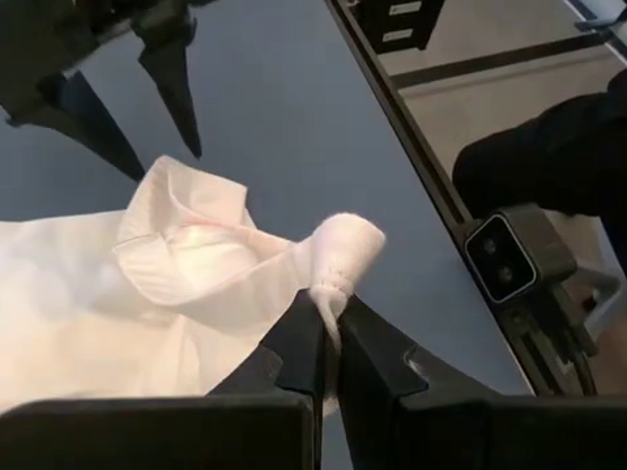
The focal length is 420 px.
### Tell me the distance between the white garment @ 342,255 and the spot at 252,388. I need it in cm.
~5 cm

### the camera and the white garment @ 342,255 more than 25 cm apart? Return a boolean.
false

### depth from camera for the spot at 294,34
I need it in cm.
~38 cm

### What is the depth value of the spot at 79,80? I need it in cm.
~23 cm

